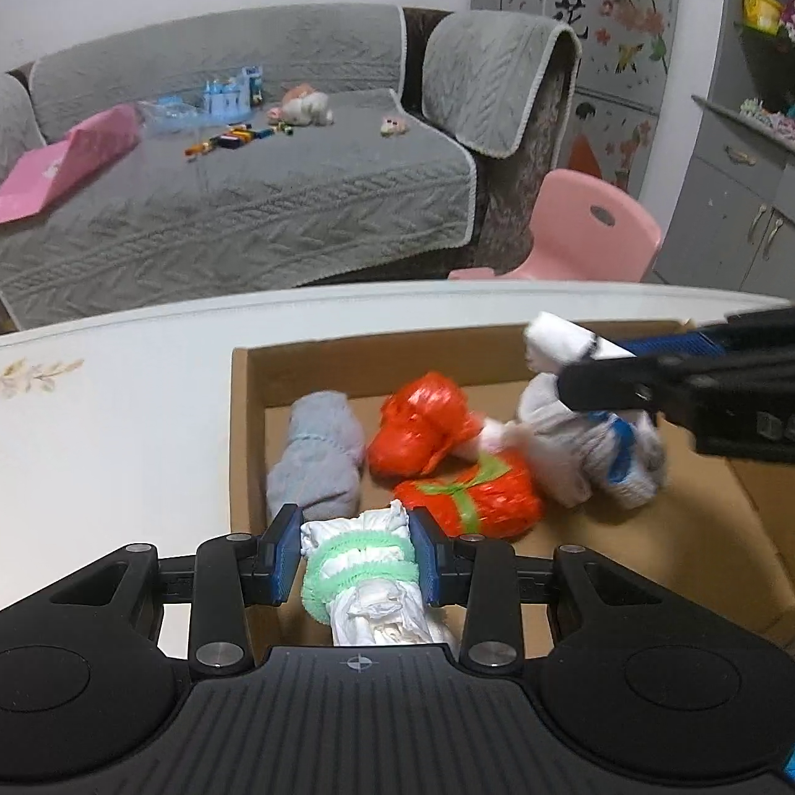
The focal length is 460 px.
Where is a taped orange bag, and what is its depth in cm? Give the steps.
Pixel: (427, 419)
Opposite edges: (370, 468), (462, 391)
Span in pixels = sqrt((462 - 370)^2 + (468 - 391)^2) = 120 px
Real span: about 5.8 cm
Distance = focal length * real span / span in pixels = 460 * 5.8 / 120 = 22.2 cm
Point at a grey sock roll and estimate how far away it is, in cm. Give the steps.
Pixel: (317, 475)
Opposite edges: (284, 452), (363, 460)
Span in pixels = sqrt((363 - 284)^2 + (460 - 452)^2) = 79 px
Real span: about 3.7 cm
Distance = focal length * real span / span in pixels = 460 * 3.7 / 79 = 21.5 cm
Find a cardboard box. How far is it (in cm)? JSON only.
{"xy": [743, 539], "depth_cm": 20.9}
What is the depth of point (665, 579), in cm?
19.7
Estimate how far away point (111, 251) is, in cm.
83.8
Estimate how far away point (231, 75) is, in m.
1.032
